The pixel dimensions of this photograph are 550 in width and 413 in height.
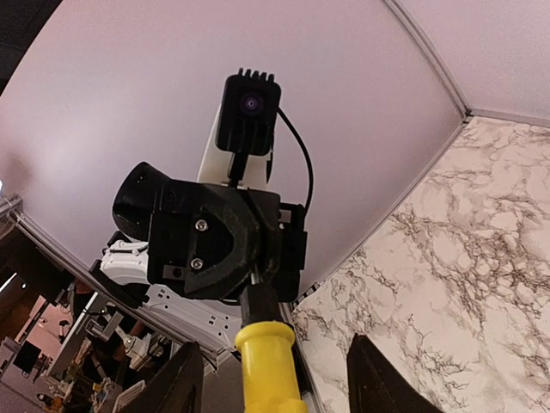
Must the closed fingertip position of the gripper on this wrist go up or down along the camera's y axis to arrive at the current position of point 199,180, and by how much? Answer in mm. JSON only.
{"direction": "up", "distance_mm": 68}

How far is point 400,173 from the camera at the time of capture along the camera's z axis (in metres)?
0.732

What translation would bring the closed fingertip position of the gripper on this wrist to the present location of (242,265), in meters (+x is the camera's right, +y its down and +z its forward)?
(-0.012, -0.028, 0.016)

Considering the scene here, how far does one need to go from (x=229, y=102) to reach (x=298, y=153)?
503 mm

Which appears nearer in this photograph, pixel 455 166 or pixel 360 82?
pixel 455 166

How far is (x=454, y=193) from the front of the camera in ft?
1.789

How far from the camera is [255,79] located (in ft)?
0.579

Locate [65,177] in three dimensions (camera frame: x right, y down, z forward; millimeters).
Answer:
(-482, -64, 591)

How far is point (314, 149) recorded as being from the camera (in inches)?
26.58

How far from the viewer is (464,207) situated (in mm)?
498

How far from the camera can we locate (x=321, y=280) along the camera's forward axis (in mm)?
727

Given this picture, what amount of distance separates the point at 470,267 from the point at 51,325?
13.379 feet

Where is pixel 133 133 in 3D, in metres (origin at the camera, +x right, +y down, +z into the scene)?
(-0.296, -0.155, 0.595)

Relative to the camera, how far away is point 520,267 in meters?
0.333

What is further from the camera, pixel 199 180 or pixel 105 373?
pixel 105 373

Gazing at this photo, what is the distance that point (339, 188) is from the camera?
0.714m

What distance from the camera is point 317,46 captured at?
60.6 centimetres

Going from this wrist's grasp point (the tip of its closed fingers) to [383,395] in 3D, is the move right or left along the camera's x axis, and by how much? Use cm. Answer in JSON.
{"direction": "right", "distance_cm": 2.7}

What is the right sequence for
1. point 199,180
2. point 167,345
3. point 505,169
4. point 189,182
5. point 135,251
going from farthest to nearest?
point 167,345, point 505,169, point 135,251, point 199,180, point 189,182

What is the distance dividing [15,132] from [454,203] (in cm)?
102.1

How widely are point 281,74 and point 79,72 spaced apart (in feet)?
1.512

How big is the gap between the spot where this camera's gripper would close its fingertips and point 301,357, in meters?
0.560

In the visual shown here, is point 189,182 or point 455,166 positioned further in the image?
point 455,166

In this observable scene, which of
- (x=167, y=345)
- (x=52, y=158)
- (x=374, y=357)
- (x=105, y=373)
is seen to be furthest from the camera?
(x=105, y=373)

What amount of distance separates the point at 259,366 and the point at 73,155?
0.696 metres

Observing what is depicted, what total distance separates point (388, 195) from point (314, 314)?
1.161 feet

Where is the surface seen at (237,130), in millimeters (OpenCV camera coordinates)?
(-19, -47, 184)
